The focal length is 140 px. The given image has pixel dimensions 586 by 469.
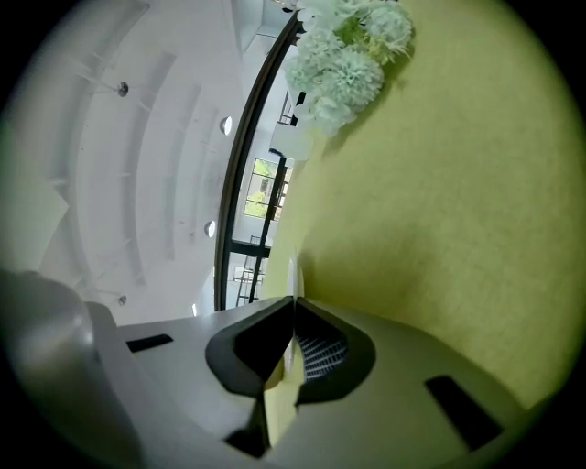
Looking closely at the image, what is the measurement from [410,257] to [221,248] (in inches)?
27.83

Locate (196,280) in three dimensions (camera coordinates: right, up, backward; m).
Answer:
(-3.170, -1.560, -3.784)

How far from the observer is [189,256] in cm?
414.9

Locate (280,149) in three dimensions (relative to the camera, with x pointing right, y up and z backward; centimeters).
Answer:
(-2.9, 17.2, -26.2)

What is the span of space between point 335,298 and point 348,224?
6.9 centimetres

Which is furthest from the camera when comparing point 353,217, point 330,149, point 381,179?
point 330,149

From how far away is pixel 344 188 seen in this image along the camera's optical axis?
139 millimetres

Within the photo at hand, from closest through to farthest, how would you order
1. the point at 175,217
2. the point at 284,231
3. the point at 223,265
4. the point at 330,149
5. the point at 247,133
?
the point at 330,149, the point at 284,231, the point at 247,133, the point at 223,265, the point at 175,217

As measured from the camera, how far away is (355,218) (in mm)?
115

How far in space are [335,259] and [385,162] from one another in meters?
0.10

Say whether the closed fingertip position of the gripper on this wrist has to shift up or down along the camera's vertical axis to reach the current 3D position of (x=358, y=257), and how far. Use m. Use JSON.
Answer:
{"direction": "up", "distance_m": 0.033}

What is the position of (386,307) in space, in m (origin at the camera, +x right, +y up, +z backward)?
(0.055, -0.045, -0.068)

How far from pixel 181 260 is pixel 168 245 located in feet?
2.52

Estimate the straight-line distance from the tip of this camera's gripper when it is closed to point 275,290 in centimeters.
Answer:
26.5

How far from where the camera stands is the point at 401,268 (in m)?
0.07

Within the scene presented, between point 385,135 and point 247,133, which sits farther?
point 247,133

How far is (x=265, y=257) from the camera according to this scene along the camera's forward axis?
2.384ft

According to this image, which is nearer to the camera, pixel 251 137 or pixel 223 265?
pixel 251 137

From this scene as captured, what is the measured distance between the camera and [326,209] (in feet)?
0.56

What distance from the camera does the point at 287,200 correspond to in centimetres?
44.6

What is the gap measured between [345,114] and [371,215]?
0.11m

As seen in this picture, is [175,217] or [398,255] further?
[175,217]

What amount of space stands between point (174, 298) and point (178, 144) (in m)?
3.90

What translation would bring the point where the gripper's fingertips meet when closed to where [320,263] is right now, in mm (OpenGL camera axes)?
(37, 17, -53)

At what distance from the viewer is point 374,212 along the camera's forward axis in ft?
0.31

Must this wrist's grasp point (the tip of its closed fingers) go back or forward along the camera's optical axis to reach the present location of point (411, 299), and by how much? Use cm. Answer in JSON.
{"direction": "back", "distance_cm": 5.1}

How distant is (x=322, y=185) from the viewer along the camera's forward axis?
194 millimetres
